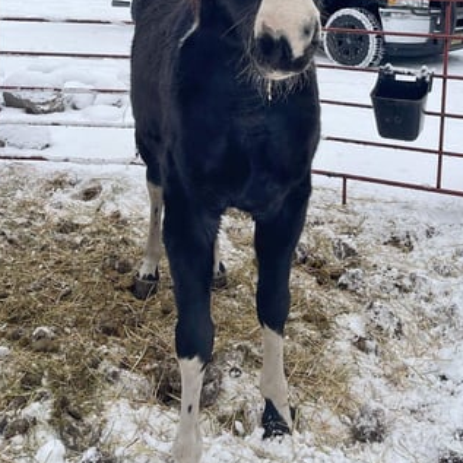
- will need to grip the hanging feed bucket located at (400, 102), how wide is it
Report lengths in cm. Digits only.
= 30
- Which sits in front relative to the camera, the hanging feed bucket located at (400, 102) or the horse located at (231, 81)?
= horse
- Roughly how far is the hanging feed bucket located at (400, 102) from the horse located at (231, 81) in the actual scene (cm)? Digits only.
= 156
